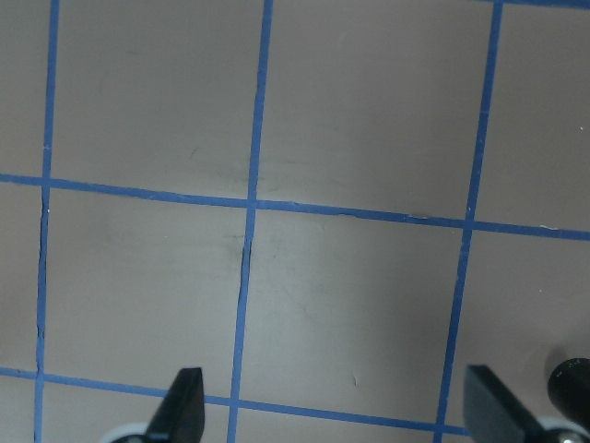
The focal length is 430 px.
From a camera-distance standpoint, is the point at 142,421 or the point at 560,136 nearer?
the point at 560,136

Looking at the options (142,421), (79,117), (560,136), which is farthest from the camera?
(142,421)

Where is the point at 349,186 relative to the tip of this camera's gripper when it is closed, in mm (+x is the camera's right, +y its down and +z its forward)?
(44, -96, 310)

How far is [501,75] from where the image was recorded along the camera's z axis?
1.470ft

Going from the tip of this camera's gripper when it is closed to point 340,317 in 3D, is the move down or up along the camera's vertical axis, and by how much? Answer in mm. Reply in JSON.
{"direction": "down", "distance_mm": 51}

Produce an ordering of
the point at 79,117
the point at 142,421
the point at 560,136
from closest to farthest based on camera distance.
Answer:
1. the point at 560,136
2. the point at 79,117
3. the point at 142,421

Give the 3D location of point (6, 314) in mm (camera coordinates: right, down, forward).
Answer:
(-353, 113, 512)

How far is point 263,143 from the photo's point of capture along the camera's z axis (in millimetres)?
471

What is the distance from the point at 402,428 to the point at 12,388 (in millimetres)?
475

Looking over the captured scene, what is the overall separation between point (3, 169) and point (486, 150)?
0.547 metres

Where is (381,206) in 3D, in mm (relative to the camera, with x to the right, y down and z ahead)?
(91, -16, 470)

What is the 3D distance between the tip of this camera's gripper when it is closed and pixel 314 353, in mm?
345

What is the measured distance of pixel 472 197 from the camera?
1.519 feet

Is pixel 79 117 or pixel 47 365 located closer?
pixel 79 117

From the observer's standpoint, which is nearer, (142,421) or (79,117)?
(79,117)

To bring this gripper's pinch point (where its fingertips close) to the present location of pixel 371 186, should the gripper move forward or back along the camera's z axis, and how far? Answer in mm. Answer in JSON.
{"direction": "forward", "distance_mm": 308}

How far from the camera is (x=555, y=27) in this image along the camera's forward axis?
0.440 meters

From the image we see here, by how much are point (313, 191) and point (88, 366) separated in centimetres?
34.2

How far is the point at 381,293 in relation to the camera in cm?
48.0

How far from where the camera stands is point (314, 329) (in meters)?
0.489

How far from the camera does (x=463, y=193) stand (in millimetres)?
463

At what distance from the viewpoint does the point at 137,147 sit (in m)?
0.481

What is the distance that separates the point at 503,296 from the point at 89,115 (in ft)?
1.659

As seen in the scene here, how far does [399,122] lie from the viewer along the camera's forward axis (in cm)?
46.0

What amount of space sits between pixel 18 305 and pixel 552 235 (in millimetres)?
619

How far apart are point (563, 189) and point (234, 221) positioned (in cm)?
35.9

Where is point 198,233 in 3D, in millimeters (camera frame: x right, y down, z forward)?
(-114, 14, 486)
